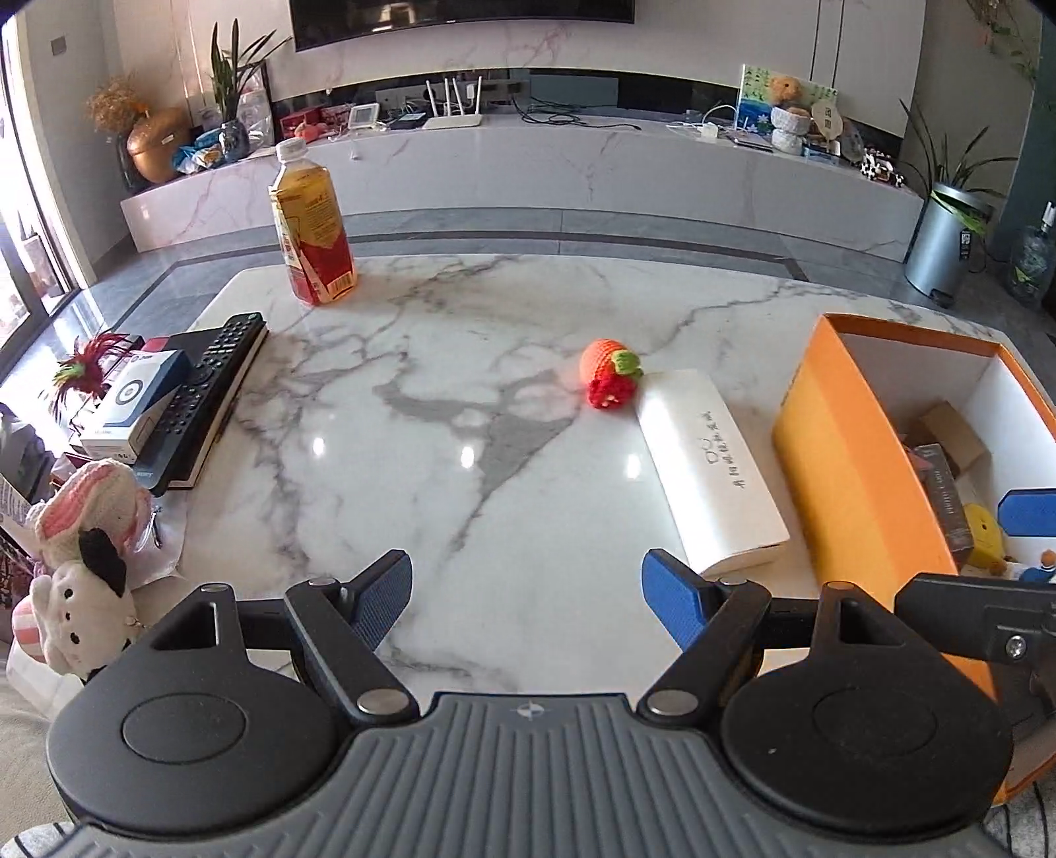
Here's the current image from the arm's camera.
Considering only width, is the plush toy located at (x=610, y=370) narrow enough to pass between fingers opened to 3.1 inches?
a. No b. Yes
b. Yes
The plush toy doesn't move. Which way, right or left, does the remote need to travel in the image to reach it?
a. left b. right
b. right
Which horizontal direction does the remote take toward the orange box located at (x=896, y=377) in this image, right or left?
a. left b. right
b. right
